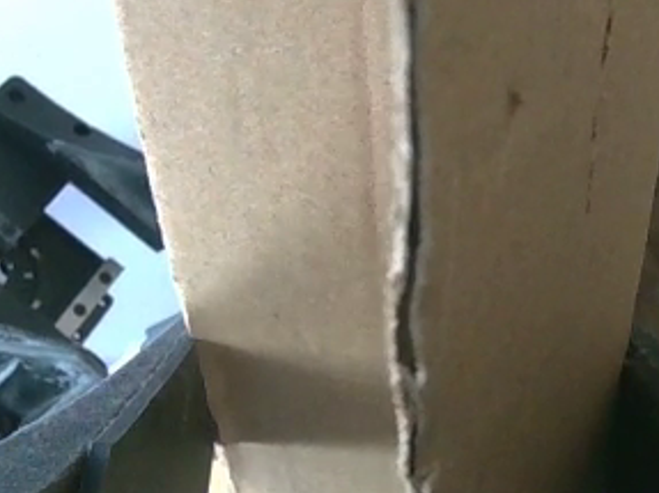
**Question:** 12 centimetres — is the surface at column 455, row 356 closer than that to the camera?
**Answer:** Yes

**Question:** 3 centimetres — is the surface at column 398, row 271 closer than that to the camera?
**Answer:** No

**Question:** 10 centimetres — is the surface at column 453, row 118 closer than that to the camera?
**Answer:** Yes

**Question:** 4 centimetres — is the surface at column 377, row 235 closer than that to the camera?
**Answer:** No

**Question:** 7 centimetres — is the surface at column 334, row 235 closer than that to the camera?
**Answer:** No

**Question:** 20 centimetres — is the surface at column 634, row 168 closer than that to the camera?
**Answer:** Yes

